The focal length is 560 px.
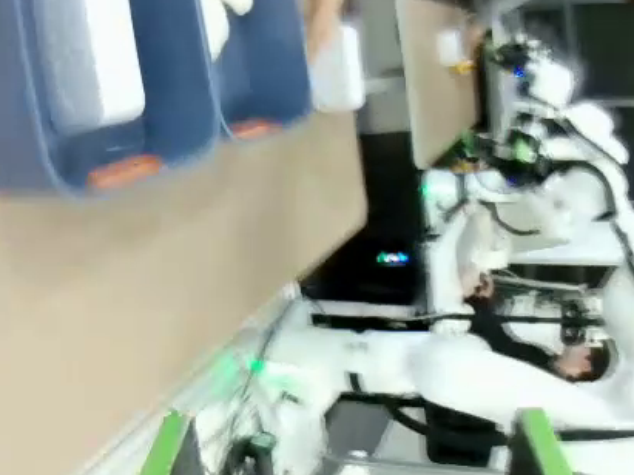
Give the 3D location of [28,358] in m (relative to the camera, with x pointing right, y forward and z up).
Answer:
(-0.236, 0.407, -0.095)

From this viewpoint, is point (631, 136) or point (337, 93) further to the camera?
point (631, 136)

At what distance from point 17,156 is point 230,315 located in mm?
376

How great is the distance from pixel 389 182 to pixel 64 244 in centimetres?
165.4

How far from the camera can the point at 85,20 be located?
368 millimetres

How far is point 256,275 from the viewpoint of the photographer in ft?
2.375

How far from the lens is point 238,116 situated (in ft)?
2.151

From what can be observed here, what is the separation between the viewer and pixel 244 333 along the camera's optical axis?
93.1 centimetres

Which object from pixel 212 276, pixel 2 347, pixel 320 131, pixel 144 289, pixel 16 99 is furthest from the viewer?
pixel 320 131

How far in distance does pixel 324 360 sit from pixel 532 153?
1.694 feet

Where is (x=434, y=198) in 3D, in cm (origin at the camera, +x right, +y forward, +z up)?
(42.7, 201.2, 14.6)

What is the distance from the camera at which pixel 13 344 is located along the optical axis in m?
0.395

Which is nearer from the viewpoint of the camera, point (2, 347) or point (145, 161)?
point (2, 347)

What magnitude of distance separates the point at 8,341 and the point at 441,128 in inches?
75.18

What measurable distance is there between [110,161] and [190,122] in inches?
3.25

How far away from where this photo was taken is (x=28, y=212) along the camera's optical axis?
0.413m

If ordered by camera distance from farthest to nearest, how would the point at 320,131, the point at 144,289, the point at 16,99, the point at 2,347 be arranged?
the point at 320,131, the point at 144,289, the point at 2,347, the point at 16,99

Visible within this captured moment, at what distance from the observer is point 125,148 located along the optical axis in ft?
1.662

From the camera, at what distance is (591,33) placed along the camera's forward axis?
12.240 feet

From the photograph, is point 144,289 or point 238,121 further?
point 238,121

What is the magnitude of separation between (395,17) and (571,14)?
271.6cm

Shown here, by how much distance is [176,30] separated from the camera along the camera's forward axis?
1.552 feet

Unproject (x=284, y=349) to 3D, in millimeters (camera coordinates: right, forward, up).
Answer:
(-60, 1008, -204)
